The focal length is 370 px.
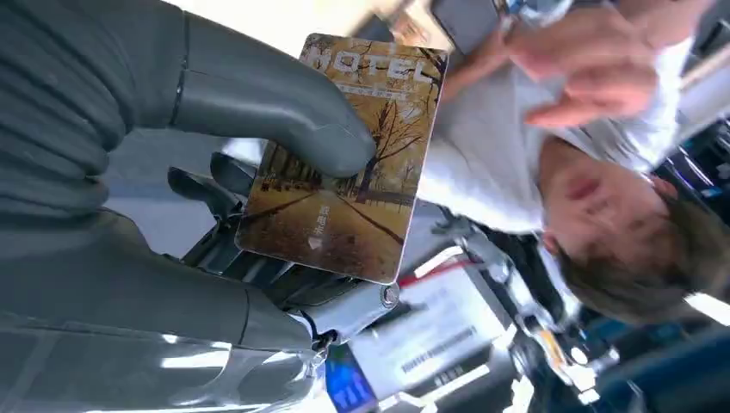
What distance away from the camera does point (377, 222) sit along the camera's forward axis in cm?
12.0

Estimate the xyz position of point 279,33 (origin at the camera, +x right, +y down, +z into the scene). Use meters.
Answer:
(-0.091, -0.186, 0.391)

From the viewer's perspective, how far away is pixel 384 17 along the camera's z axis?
448 millimetres

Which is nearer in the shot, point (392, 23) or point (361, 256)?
point (361, 256)

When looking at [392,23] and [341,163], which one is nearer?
[341,163]

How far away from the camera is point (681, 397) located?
9.817 ft

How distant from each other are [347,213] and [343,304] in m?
0.029

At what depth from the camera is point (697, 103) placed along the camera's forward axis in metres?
2.087

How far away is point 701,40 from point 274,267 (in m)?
2.752

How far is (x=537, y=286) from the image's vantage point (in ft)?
5.610

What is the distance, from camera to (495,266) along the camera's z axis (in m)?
1.692

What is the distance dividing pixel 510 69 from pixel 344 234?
0.591 m

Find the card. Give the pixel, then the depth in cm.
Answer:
(343, 225), 12.1 cm

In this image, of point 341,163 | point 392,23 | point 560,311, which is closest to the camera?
point 341,163

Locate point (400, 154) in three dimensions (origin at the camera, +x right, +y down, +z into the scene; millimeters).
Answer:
(12, -18, 123)

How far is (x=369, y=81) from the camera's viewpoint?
0.129 m

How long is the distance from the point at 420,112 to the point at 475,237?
1.712 meters

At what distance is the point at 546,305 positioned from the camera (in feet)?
5.512
